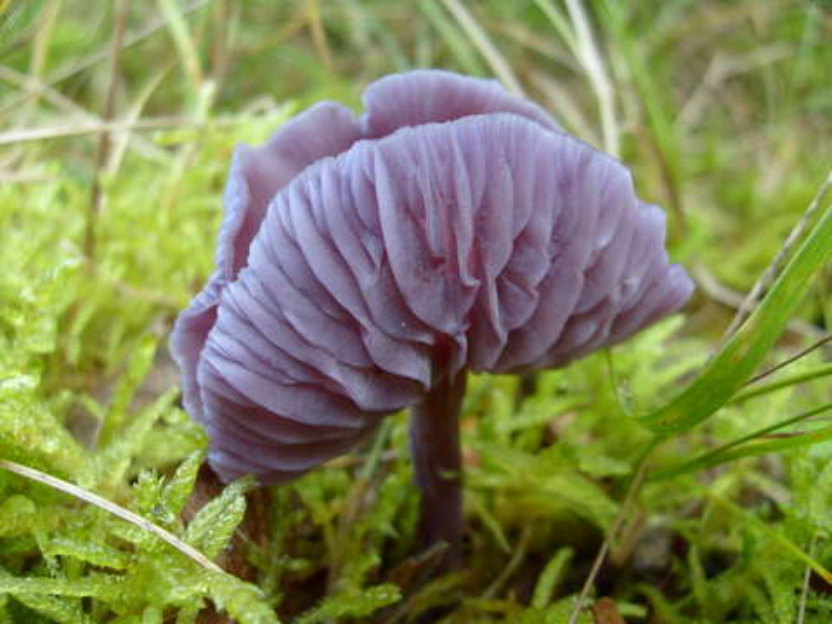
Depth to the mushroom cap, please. 3.7 inches
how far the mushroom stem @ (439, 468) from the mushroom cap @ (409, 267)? 1.2 inches
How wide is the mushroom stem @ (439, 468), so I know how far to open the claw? 0.2 inches
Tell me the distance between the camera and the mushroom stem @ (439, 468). 4.6 inches
